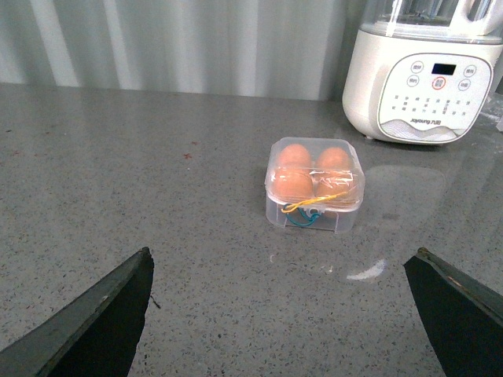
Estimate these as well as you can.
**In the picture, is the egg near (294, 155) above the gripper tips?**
yes

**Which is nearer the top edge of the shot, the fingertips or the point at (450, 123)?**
the point at (450, 123)

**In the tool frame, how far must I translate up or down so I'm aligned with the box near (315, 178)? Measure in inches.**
down 2.9 inches

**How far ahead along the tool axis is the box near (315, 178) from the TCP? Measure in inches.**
7.8 inches

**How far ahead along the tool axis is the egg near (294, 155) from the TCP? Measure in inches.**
9.9 inches

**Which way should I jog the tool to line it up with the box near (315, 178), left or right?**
right

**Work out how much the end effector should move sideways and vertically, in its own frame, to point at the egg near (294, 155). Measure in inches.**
right 1.6 inches, down 2.8 inches

